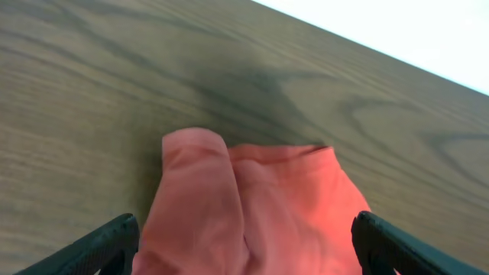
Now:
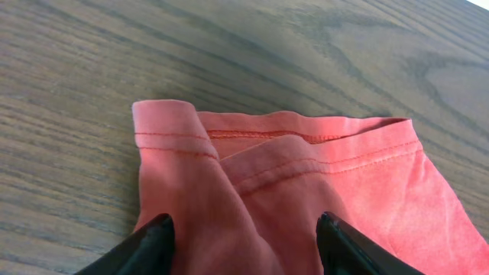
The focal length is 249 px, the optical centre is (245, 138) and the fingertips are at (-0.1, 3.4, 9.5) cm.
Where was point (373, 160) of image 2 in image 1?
[306, 175]
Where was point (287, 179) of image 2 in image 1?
[243, 190]
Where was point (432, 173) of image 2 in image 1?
[347, 184]
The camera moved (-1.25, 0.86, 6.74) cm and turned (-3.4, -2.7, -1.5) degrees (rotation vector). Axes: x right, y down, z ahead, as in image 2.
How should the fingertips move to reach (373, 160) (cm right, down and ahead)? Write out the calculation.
Match in image 1: (306, 175)
Lens distortion: small
Without the rotation = (306, 175) rotated by (3.4, 2.7, 1.5) degrees = (317, 162)
Disparity in x = 317 − 373 = -56 px
Pixels from centre = 317 − 245 = 72 px
Depth = (focal length × move right − pixels from centre × move ahead) ÷ disparity = (249 × (-1.25) − 72 × 6.74) ÷ (-56) = (-311.25 − 485.28) ÷ (-56) = -796.53 ÷ (-56) = 14.2 cm
Right of the camera = (x − centre x) × depth ÷ focal length = (373 − 245) × 14.2 ÷ 249 = 7.3 cm
Down from the camera = (y − centre y) × depth ÷ focal length = (160 − 138) × 14.2 ÷ 249 = 1.3 cm
From the fingertips = (right, down, depth) − fingertips = (7.3, 1.3, 14.2) − (-0.1, 3.4, 9.5) = (7.4, -2.1, 4.7) cm
Would the fingertips close on that exact spot? no
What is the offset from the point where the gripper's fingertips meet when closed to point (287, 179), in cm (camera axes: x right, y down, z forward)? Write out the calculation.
Match in image 1: (243, 190)
Lens distortion: small
Without the rotation = (243, 190) rotated by (3.4, 2.7, 1.5) degrees = (254, 175)
Disparity in x = 254 − 287 = -33 px
Pixels from centre = 254 − 245 = 9 px
Depth = (focal length × move right − pixels from centre × move ahead) ÷ disparity = (249 × (-1.25) − 9 × 6.74) ÷ (-33) = (-311.25 − 60.66) ÷ (-33) = -371.91 ÷ (-33) = 11.3 cm
Right of the camera = (x − centre x) × depth ÷ focal length = (287 − 245) × 11.3 ÷ 249 = 1.9 cm
Down from the camera = (y − centre y) × depth ÷ focal length = (179 − 138) × 11.3 ÷ 249 = 1.9 cm
From the fingertips = (right, down, depth) − fingertips = (1.9, 1.9, 11.3) − (-0.1, 3.4, 9.5) = (2.0, -1.5, 1.8) cm
Would the fingertips close on that exact spot? no
